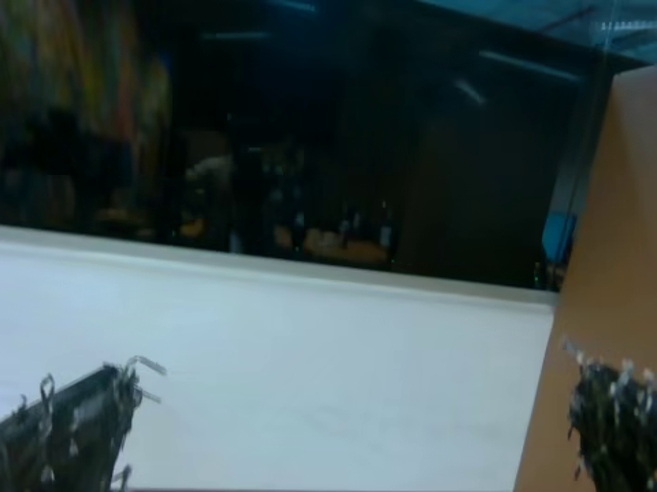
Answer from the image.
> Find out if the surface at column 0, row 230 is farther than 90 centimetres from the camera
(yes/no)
no
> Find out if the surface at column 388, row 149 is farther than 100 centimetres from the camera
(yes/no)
no
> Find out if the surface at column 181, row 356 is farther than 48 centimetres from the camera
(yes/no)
yes
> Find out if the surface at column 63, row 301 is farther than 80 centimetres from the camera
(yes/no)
no
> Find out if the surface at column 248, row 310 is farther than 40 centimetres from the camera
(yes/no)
yes
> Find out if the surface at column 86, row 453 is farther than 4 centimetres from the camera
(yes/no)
yes
